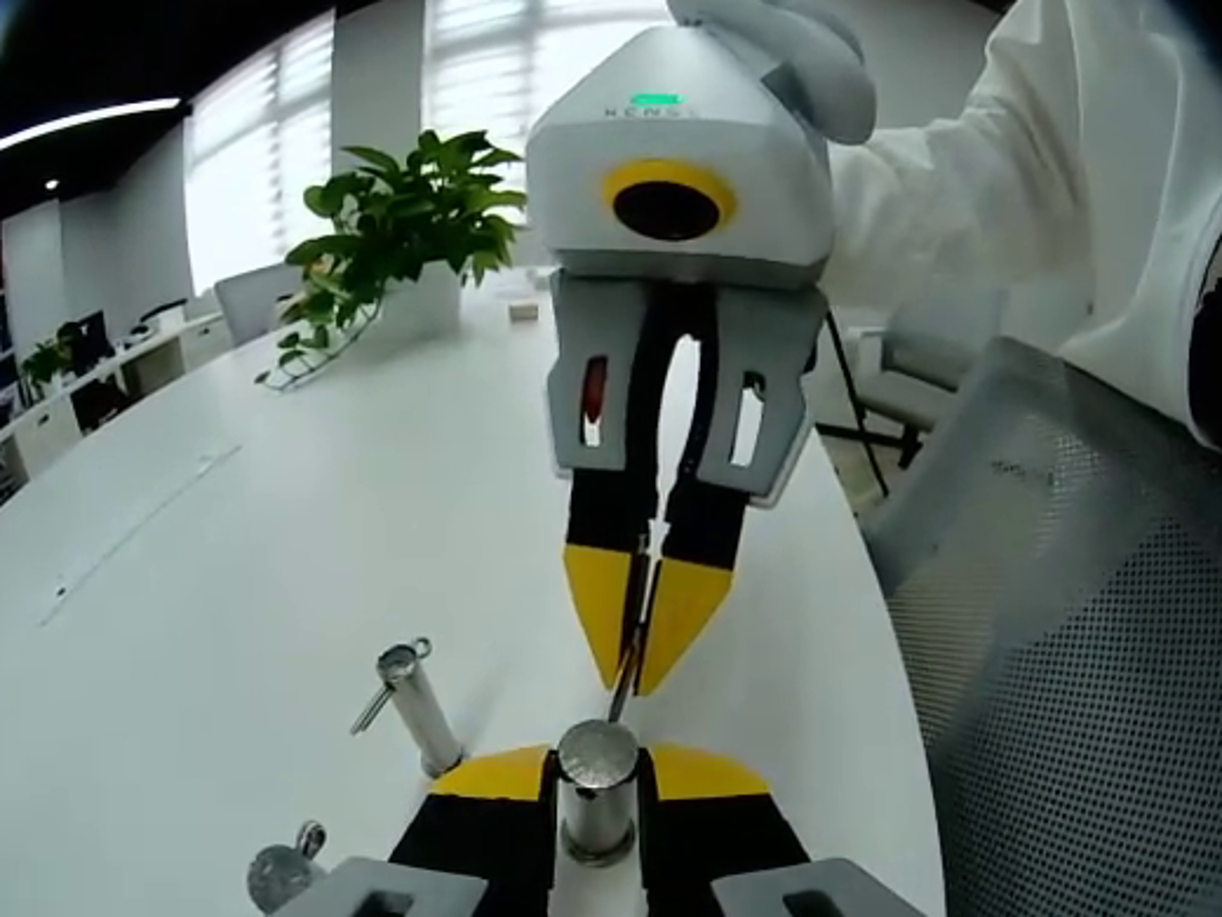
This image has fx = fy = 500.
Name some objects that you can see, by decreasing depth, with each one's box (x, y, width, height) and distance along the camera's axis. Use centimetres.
1. gray mesh chair: [858, 289, 148, 181]; 159.1 cm
2. gray mesh chair: [214, 263, 87, 83]; 117.5 cm
3. green potted plant: [256, 129, 270, 259]; 57.2 cm
4. round metal cap: [376, 644, 42, 38]; 13.4 cm
5. round metal cap: [557, 719, 82, 71]; 11.6 cm
6. round metal cap: [247, 844, 73, 71]; 7.6 cm

